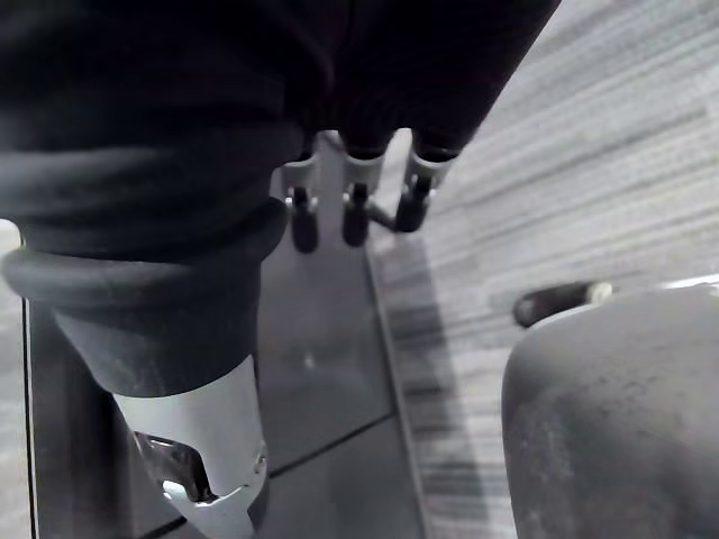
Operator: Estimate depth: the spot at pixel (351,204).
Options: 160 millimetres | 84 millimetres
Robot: 160 millimetres
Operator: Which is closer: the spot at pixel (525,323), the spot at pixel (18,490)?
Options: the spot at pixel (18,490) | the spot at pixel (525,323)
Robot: the spot at pixel (18,490)
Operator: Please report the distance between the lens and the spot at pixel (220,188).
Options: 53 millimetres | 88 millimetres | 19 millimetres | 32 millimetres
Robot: 53 millimetres
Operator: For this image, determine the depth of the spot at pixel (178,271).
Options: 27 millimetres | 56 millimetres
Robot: 56 millimetres
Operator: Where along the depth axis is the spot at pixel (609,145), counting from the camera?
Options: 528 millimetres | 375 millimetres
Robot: 528 millimetres
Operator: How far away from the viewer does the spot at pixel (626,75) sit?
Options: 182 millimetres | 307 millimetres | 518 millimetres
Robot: 518 millimetres
